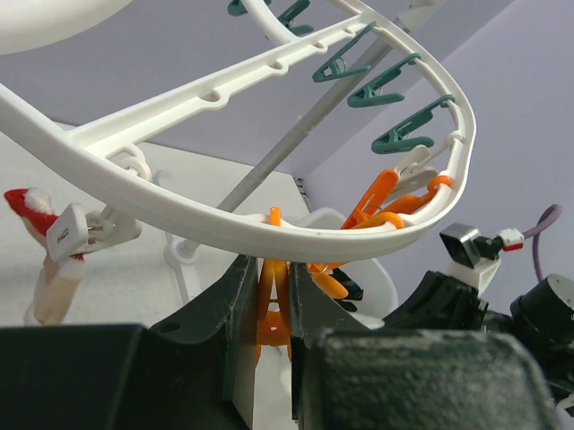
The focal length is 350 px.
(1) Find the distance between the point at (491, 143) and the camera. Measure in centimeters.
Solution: 81.0 cm
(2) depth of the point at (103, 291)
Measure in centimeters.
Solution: 52.7 cm
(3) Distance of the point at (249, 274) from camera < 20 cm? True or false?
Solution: True
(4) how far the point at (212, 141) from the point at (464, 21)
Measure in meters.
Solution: 0.658 m
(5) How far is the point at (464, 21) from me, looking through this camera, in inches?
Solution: 32.1 in
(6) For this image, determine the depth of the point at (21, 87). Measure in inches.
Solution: 22.3 in
